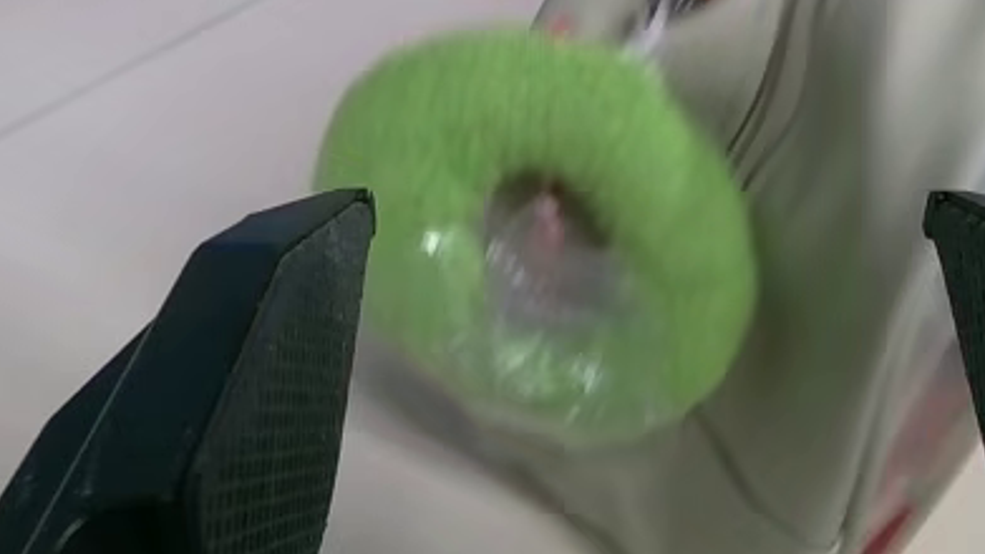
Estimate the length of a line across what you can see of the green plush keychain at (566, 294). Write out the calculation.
Physical size ≈ 6.8 cm
Endpoints: (476, 33), (616, 440)
Size in the image = √((616 − 476)² + (440 − 33)²) = 430 px
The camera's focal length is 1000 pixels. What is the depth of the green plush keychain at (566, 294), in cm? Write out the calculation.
Depth = focal length × physical size ÷ size in the image = 1000 × 6.8 ÷ 430 = 15.8 cm
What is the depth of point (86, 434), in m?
0.063
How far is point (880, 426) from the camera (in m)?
0.152
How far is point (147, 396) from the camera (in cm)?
6.4
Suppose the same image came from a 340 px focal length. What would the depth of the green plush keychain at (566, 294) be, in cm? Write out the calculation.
Depth = focal length × physical size ÷ size in the image = 340 × 6.8 ÷ 430 = 5.4 cm
